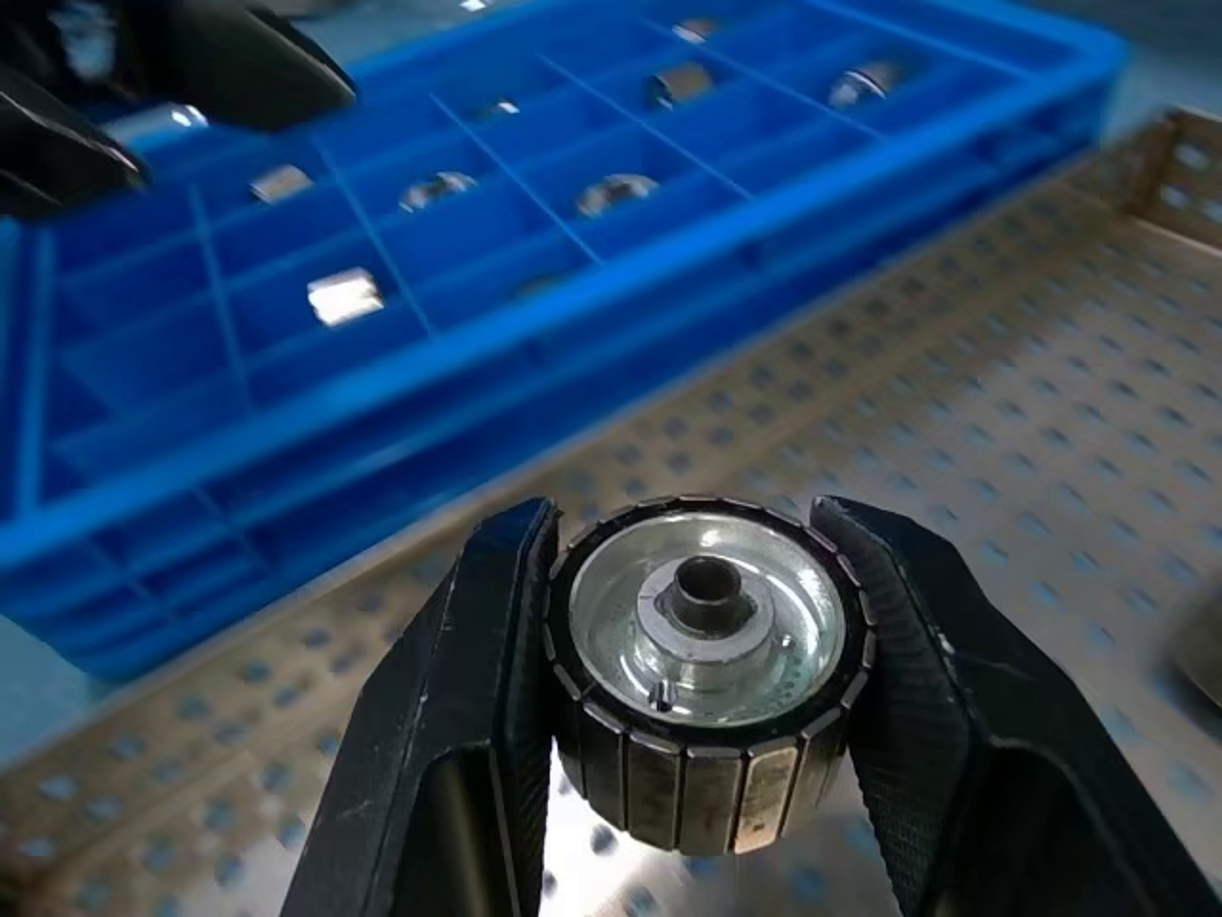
The metal roller located at (711, 639) measures thirty millimetres across.
